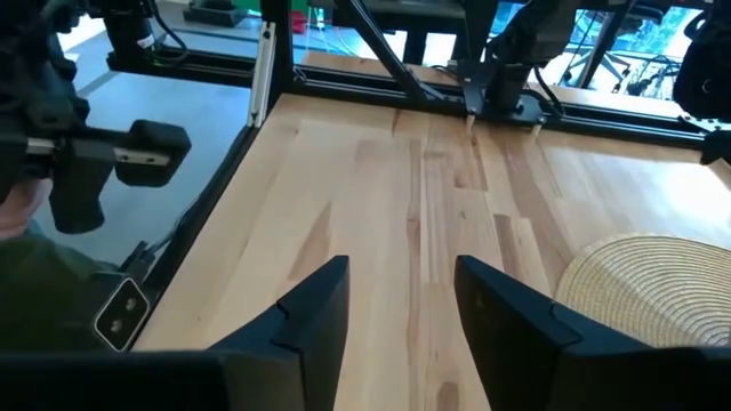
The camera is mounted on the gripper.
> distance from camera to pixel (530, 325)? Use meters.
0.066 m
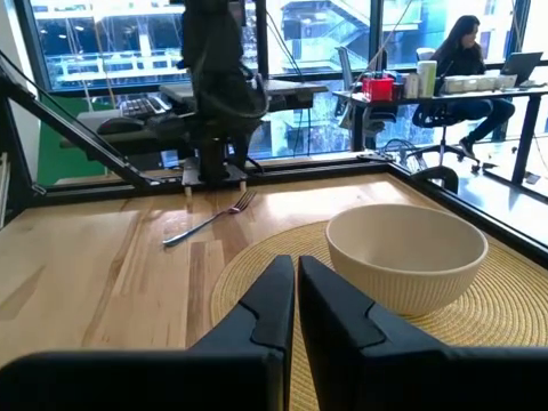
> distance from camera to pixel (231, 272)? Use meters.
0.447 m
